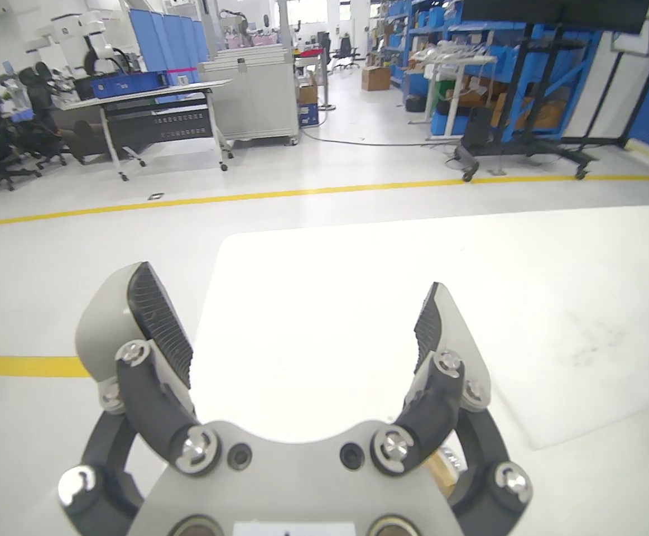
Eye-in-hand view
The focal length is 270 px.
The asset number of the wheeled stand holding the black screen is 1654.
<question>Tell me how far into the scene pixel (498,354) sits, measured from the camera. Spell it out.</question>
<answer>One foot.</answer>
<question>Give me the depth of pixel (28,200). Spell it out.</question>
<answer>Seven feet.</answer>
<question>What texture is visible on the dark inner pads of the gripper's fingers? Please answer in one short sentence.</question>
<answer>The dark inner pads have a ridged texture.</answer>
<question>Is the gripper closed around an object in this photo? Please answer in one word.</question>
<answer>No.</answer>
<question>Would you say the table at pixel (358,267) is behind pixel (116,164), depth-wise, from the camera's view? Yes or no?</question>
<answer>No.</answer>
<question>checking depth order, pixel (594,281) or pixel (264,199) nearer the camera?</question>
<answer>Pixel (594,281).</answer>
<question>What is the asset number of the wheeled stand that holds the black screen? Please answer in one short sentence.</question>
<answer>The asset number of the wheeled stand is 1654.</answer>
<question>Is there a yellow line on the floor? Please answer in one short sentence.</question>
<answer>Yes, a yellow line runs across the floor.</answer>
